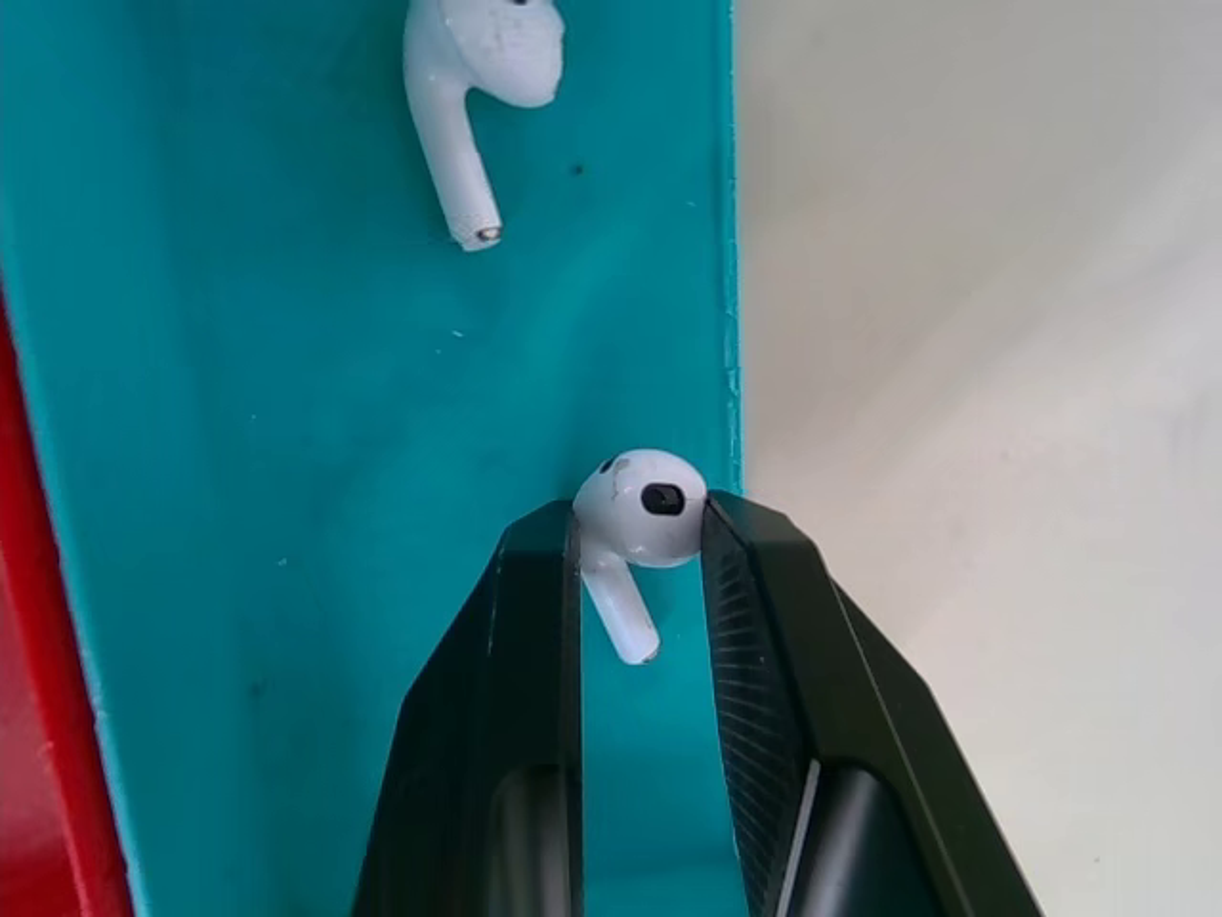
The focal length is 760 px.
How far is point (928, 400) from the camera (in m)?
0.126
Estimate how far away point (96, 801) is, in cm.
8.3
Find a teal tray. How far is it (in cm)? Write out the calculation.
Location: (298, 405)
Opposite edges: (41, 458), (737, 458)
Apparent size = 737 - 41 = 696 px
Actual size ≈ 8.8 cm
Depth = focal length * actual size / apparent size = 760 * 8.8 / 696 = 9.6 cm
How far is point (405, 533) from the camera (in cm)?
11.2
